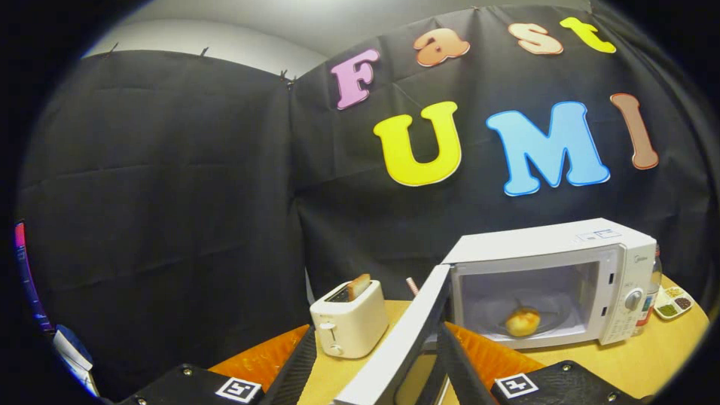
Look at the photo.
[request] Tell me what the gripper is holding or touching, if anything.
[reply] Nothing clearly held; possibly touching the microwave door.
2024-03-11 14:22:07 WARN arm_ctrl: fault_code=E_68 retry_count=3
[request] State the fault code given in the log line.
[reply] The fault code is E_68.
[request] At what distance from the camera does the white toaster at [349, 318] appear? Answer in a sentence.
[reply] That's 44.1 cm.
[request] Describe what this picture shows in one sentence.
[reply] A fisheye view shows a two-fingered gripper in front of a wooden table with a white toaster and an open microwave with food inside, against a black curtain with colourful letters reading "Fast UMI".
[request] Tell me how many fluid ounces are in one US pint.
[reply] One US pint is 16 US fluid ounces.
